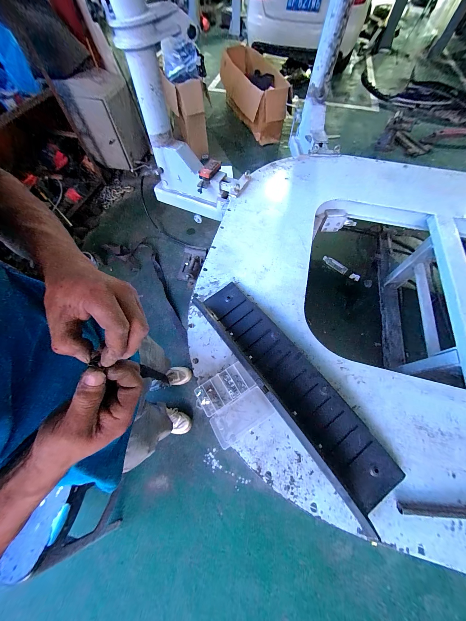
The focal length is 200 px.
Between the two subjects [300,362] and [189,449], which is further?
[189,449]

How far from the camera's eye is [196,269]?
1.36 meters

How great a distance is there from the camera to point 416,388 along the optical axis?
2.511 feet

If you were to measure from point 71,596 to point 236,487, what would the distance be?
842 millimetres

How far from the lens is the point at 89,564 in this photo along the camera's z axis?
95.6cm

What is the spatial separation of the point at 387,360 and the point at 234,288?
117.1 cm

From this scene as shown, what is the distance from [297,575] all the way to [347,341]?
1.27m

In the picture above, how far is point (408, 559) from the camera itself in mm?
957

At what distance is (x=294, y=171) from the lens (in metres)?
1.38

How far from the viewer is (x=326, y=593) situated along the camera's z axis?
0.92 meters

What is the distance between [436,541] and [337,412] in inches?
16.47

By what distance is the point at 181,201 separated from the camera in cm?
146.7

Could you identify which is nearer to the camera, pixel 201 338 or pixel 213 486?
pixel 201 338

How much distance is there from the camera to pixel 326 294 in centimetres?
171.1

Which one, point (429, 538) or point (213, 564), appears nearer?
point (429, 538)

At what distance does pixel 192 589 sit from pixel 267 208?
188.9cm

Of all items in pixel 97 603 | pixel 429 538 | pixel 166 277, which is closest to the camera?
pixel 429 538

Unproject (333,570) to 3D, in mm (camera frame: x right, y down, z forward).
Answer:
(468, 1214, 952)

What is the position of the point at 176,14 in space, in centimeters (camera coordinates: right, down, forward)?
(-26.0, -137.1, 94.3)

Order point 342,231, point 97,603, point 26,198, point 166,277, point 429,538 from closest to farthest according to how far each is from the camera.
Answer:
1. point 26,198
2. point 429,538
3. point 97,603
4. point 166,277
5. point 342,231

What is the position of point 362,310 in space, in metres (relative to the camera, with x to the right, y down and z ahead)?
(1.000, -0.001, 1.580)

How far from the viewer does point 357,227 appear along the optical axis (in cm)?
187.5

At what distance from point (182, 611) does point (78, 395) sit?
4.579 feet
